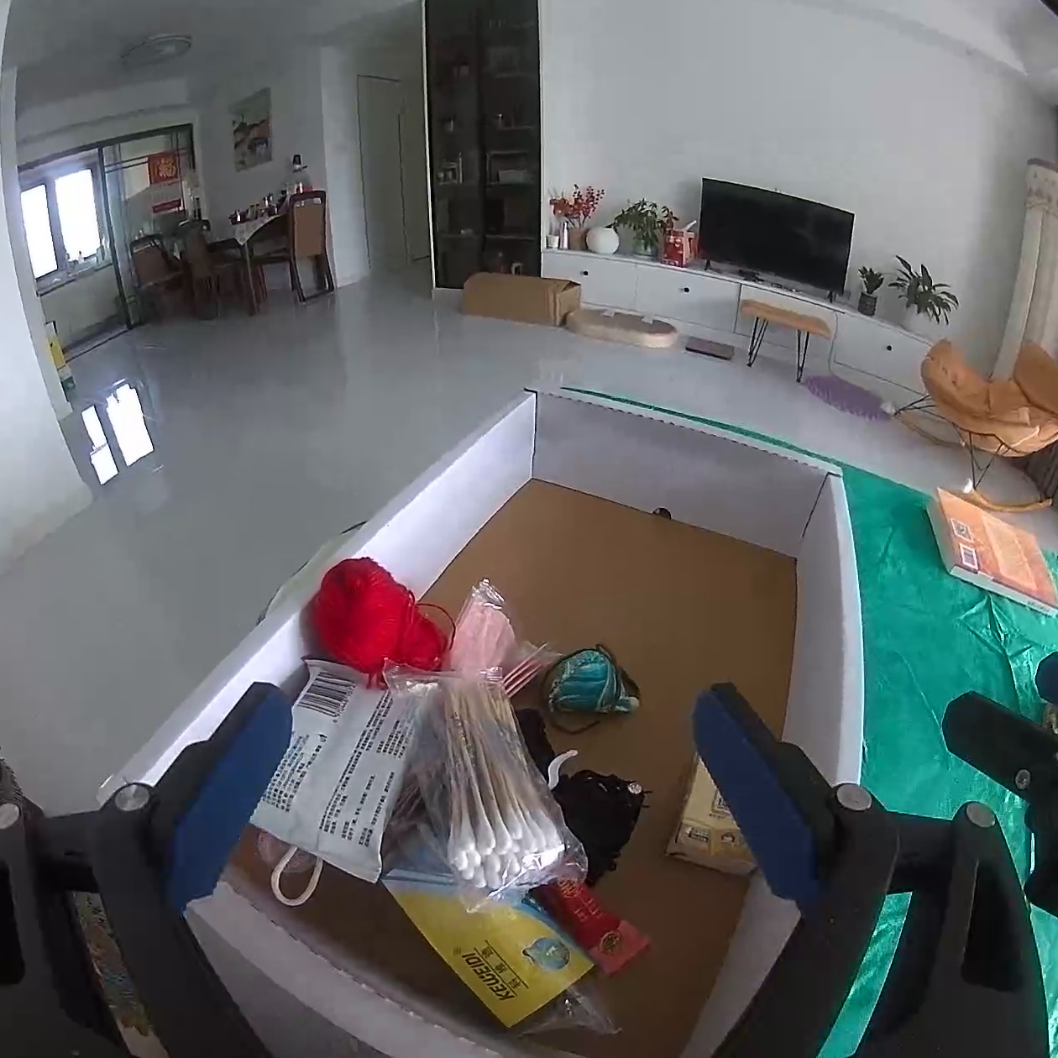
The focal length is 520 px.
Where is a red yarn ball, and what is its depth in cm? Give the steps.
Pixel: (372, 613)
Opposite edges: (320, 582), (422, 669)
Span in pixels = √((422 − 320)² + (669 − 582)²) = 134 px
Physical span ≈ 7.7 cm
Distance from the camera = focal length × physical span / span in pixels = 520 × 7.7 / 134 = 29.9 cm
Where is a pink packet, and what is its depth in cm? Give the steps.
Pixel: (489, 630)
Opposite edges: (458, 616), (525, 685)
Span in pixels = √((525 − 458)² + (685 − 616)²) = 96 px
Physical span ≈ 6.4 cm
Distance from the camera = focal length × physical span / span in pixels = 520 × 6.4 / 96 = 34.7 cm
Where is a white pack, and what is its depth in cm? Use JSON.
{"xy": [332, 763], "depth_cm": 23.5}
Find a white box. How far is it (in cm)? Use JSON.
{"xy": [830, 605], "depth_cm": 29.3}
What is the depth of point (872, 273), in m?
1.896
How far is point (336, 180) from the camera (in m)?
3.184
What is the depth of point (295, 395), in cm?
210.9
